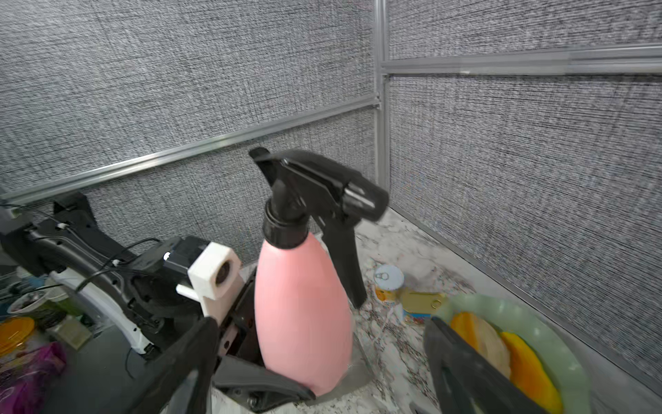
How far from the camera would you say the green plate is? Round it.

about 48 cm

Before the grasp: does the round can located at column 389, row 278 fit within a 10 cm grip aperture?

yes

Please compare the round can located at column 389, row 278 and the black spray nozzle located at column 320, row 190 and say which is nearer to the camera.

the black spray nozzle

